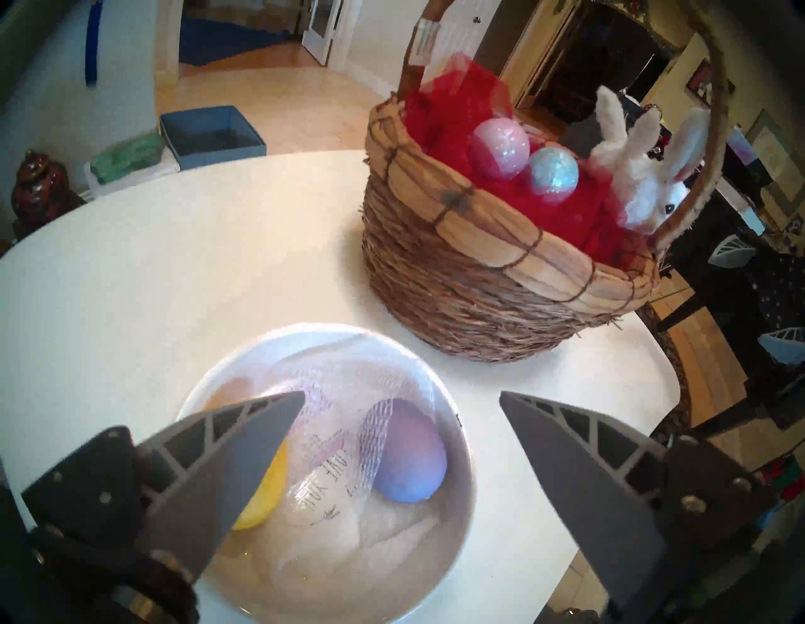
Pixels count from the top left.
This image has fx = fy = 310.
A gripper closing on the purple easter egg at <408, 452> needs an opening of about 3.4 cm.
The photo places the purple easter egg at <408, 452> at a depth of 14.6 cm.
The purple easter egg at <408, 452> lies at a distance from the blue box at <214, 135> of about 158.1 cm.
